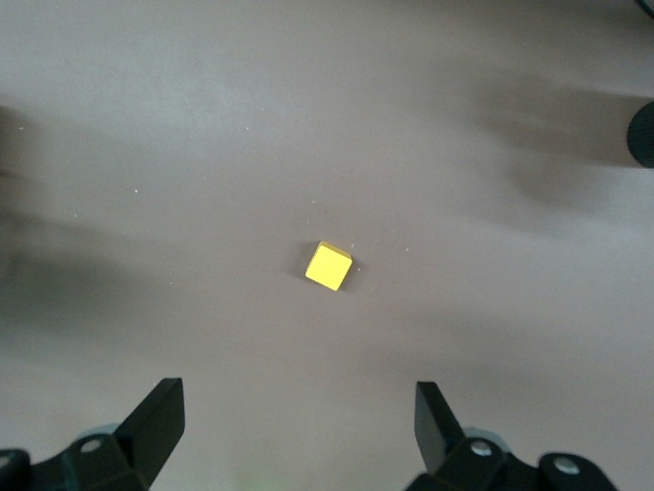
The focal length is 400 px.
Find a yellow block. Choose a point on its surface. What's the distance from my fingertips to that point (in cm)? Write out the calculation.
Where the fingertips would meet: pixel (303, 391), depth ≈ 16.4 cm
Yellow block: pixel (330, 263), depth ≈ 54.9 cm
Ahead = object depth - fingertip depth = 54.9 - 16.4 = 38.5 cm
Right of the fingertips ≈ 1.2 cm
Down from the fingertips ≈ -3.7 cm
Total distance = √(ahead² + right² + down²) = √(38.5² + 1.2² + (-3.7)²) = 38.7 cm
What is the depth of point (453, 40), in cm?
54.6
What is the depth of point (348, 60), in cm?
55.4
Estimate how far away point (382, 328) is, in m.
0.61
